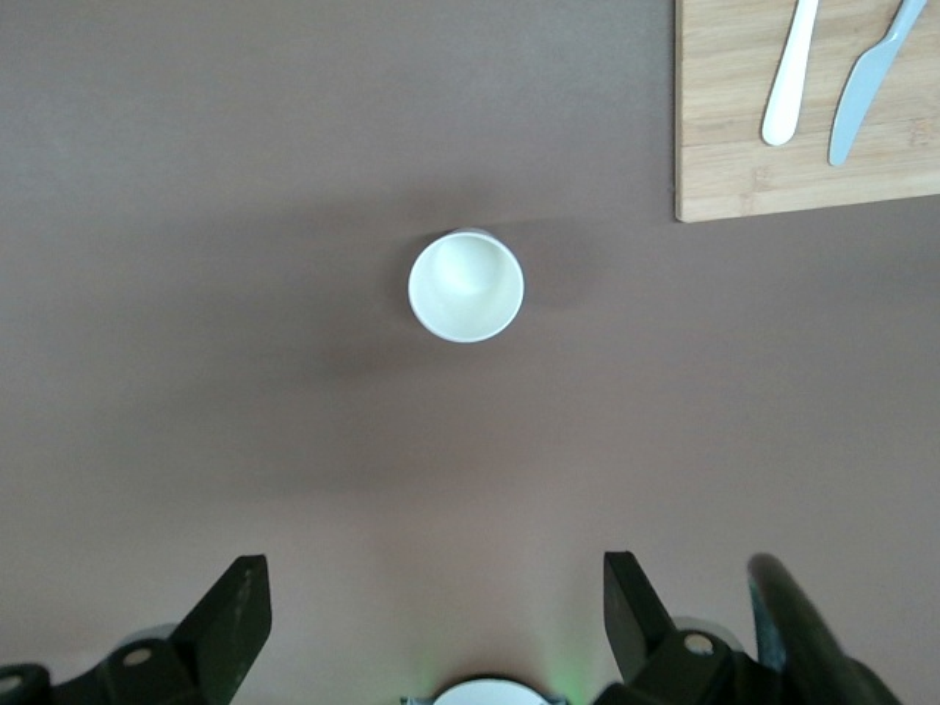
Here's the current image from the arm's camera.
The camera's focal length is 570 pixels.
Q: Were the wooden cutting board at pixel [729, 40] exchanged with an item placed at the very middle of the picture, in which direction, right or left, would the item be carried?
A: Right.
Q: Would panning the wrist camera slightly right bring the wooden cutting board at pixel [729, 40] nearer the image centre?
A: Yes.
